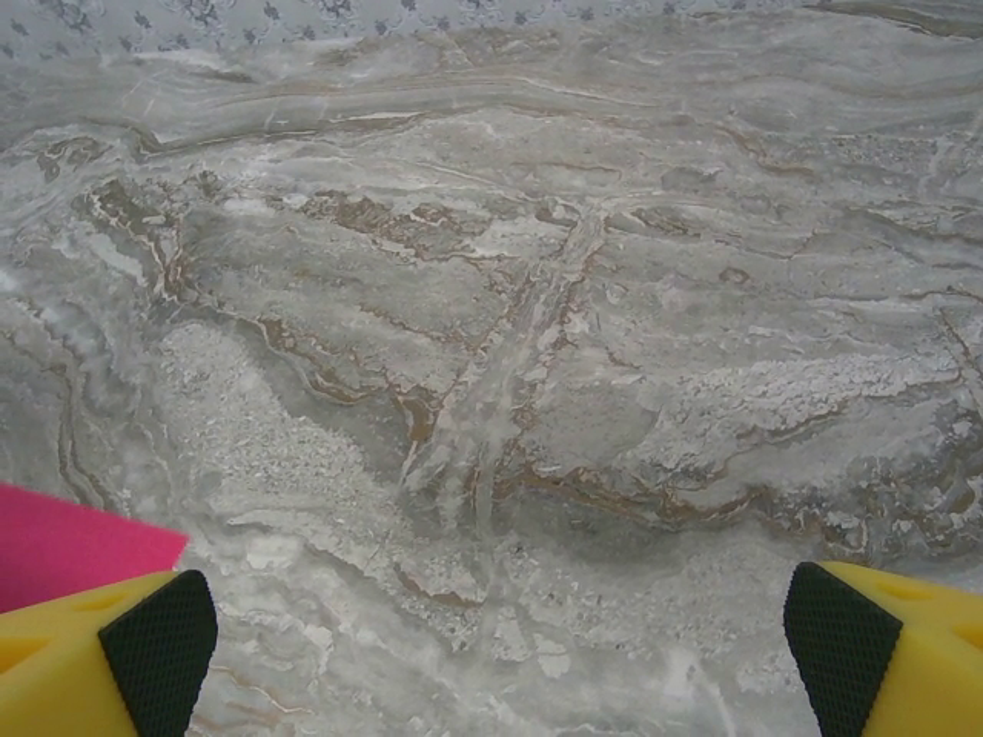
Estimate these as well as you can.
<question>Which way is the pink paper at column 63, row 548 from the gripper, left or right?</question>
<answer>left</answer>
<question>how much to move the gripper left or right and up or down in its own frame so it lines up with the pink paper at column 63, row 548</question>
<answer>left by 191 mm, then down by 112 mm</answer>
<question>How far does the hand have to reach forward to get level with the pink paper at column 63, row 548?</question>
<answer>135 mm</answer>
